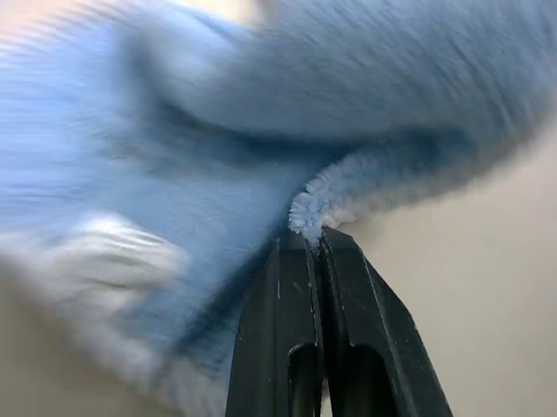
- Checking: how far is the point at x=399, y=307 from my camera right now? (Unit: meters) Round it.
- 0.06 m
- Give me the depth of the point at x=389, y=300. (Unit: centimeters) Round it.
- 7 cm
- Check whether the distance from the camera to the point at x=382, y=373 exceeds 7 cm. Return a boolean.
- false
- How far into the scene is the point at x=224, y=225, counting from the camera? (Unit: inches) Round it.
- 4 in
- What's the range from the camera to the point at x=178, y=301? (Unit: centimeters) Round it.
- 8 cm
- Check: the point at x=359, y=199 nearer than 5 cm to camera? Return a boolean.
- false
